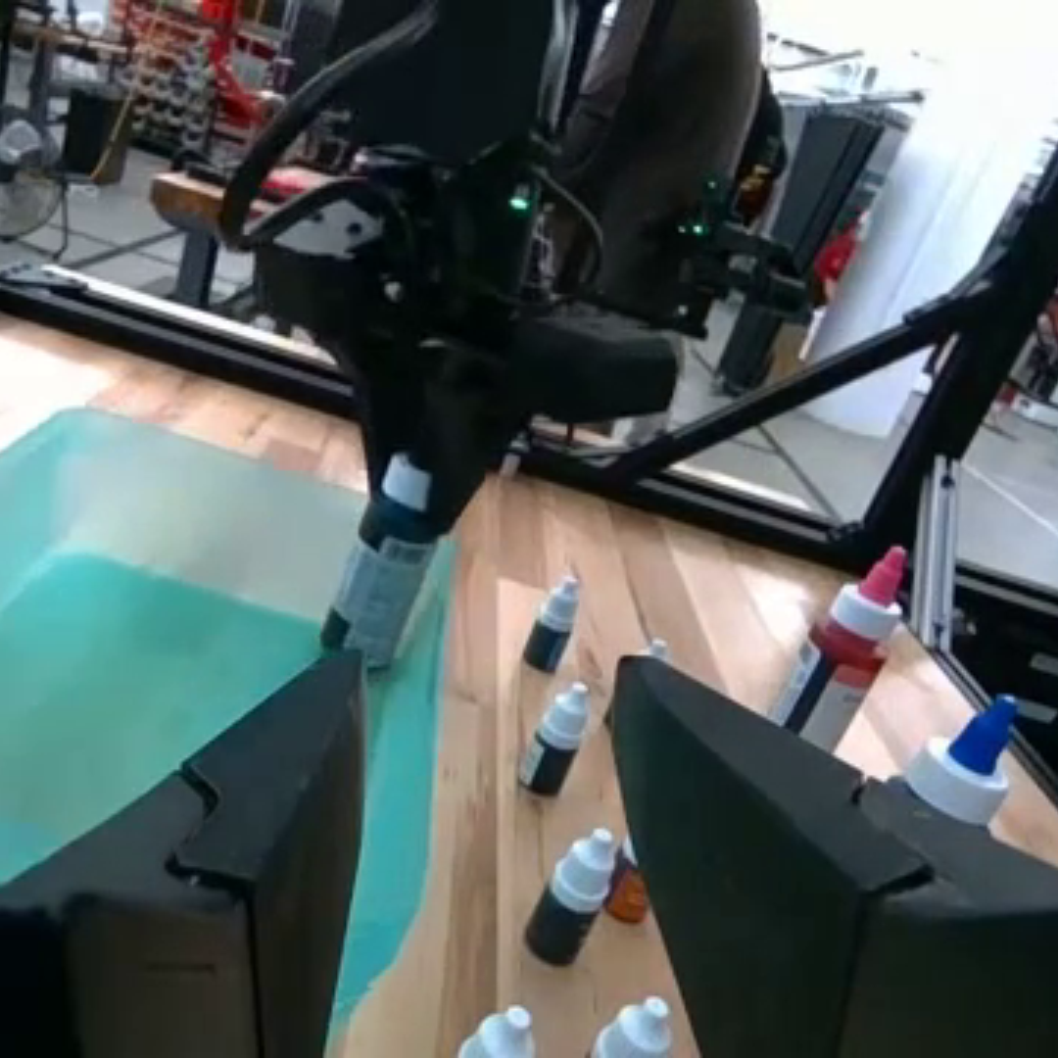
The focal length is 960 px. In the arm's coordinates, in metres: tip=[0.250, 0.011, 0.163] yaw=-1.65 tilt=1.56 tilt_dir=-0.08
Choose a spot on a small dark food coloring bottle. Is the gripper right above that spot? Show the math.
Small dark food coloring bottle: pixel (377, 574)
Going straight down, the gripper lands: below the picture
Error right in the picture ~ -0.001 m
Error up in the picture ~ 0.283 m
Picture right, in the arm's axes = (cos(yaw), sin(yaw)) = (cos(-1.65), sin(-1.65)) = (-0.079, -0.997)
Picture up, in the arm's axes = (-sin(yaw), cos(yaw)) = (0.997, -0.079)
Move = error right * picture right + error up * picture up = -0.001 * (-0.079, -0.997) + 0.283 * (0.997, -0.079) = (0.282, -0.021) m
New position = tip + move = (0.250, 0.011) + (0.282, -0.021) = (0.532, -0.010) m
Distance to move = sqrt(0.282**2 + (-0.021)**2) = 0.283 m
Lined up (within 0.02 m)? 0.283 >= 0.02, so no
